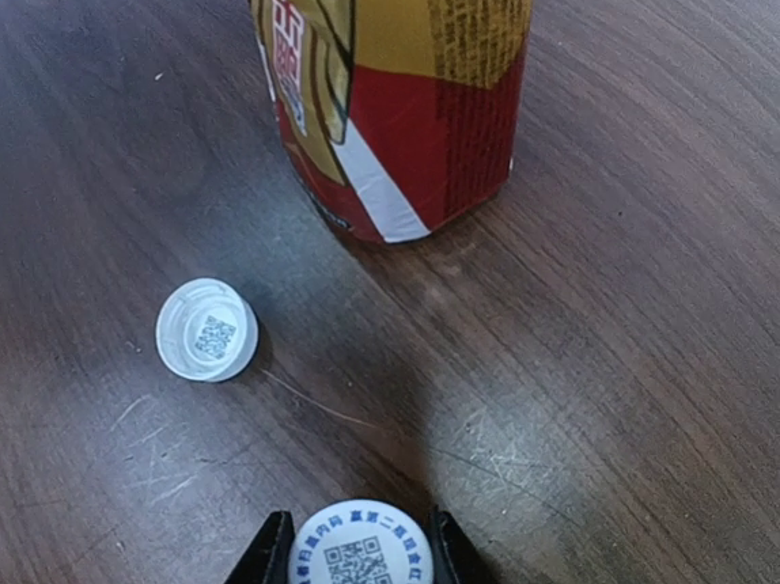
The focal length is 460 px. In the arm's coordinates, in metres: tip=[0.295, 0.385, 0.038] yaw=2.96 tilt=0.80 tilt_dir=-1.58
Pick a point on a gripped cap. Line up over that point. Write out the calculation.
Gripped cap: pixel (359, 571)
Spot straight below the gripper: (359, 536)
Error right in the picture ≈ 0.003 m
Error up in the picture ≈ -0.005 m
Picture right, in the arm's axes = (cos(yaw), sin(yaw)) = (cos(2.96), sin(2.96)) = (-0.984, 0.181)
Picture up, in the arm's axes = (-sin(yaw), cos(yaw)) = (-0.181, -0.984)
Move = error right * picture right + error up * picture up = 0.003 * (-0.984, 0.181) + (-0.005) * (-0.181, -0.984) = (-0.002, 0.005) m
Target = tip + move = (0.295, 0.385) + (-0.002, 0.005) = (0.293, 0.390) m
Distance to move = sqrt((-0.002)^2 + 0.005^2) = 0.005 m
Lined up before moving (within 0.02 m)? 0.005 < 0.02, so yes
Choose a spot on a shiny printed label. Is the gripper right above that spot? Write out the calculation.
Shiny printed label: pixel (440, 129)
Spot straight below the gripper: (359, 536)
Error right in the picture ≈ 0.023 m
Error up in the picture ≈ 0.078 m
Picture right, in the arm's axes = (cos(yaw), sin(yaw)) = (cos(2.96), sin(2.96)) = (-0.984, 0.181)
Picture up, in the arm's axes = (-sin(yaw), cos(yaw)) = (-0.181, -0.984)
Move = error right * picture right + error up * picture up = 0.023 * (-0.984, 0.181) + 0.078 * (-0.181, -0.984) = (-0.037, -0.073) m
Target = tip + move = (0.295, 0.385) + (-0.037, -0.073) = (0.258, 0.312) m
Distance to move = sqrt((-0.037)^2 + (-0.073)^2) = 0.082 m
Lined up (within 0.02 m)? 0.082 >= 0.02, so no
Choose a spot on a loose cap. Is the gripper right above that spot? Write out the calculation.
Loose cap: pixel (207, 329)
Spot straight below the gripper: (359, 536)
Error right in the picture ≈ -0.049 m
Error up in the picture ≈ 0.055 m
Picture right, in the arm's axes = (cos(yaw), sin(yaw)) = (cos(2.96), sin(2.96)) = (-0.984, 0.181)
Picture up, in the arm's axes = (-sin(yaw), cos(yaw)) = (-0.181, -0.984)
Move = error right * picture right + error up * picture up = -0.049 * (-0.984, 0.181) + 0.055 * (-0.181, -0.984) = (0.038, -0.063) m
Target = tip + move = (0.295, 0.385) + (0.038, -0.063) = (0.333, 0.322) m
Distance to move = sqrt(0.038^2 + (-0.063)^2) = 0.074 m
Lined up (within 0.02 m)? 0.074 >= 0.02, so no
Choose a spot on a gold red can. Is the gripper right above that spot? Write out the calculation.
Gold red can: pixel (386, 7)
Spot straight below the gripper: (359, 536)
Error right in the picture ≈ 0.017 m
Error up in the picture ≈ 0.075 m
Picture right, in the arm's axes = (cos(yaw), sin(yaw)) = (cos(2.96), sin(2.96)) = (-0.984, 0.181)
Picture up, in the arm's axes = (-sin(yaw), cos(yaw)) = (-0.181, -0.984)
Move = error right * picture right + error up * picture up = 0.017 * (-0.984, 0.181) + 0.075 * (-0.181, -0.984) = (-0.030, -0.071) m
Target = tip + move = (0.295, 0.385) + (-0.030, -0.071) = (0.265, 0.314) m
Distance to move = sqrt((-0.030)^2 + (-0.071)^2) = 0.077 m
Lined up (within 0.02 m)? 0.077 >= 0.02, so no
